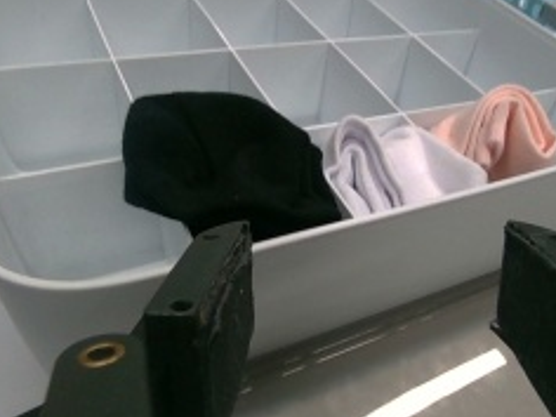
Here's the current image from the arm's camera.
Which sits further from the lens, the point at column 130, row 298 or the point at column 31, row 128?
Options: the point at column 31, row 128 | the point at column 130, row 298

the point at column 31, row 128

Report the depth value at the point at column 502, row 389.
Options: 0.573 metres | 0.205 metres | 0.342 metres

0.205 metres

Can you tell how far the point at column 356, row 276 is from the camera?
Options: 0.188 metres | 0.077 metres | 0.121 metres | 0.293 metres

0.188 metres

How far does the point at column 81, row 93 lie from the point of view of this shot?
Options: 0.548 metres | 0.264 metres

0.264 metres

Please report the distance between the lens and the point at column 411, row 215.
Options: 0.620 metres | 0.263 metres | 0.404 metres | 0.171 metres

0.171 metres

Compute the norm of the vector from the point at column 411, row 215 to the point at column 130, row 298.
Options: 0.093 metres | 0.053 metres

0.093 metres

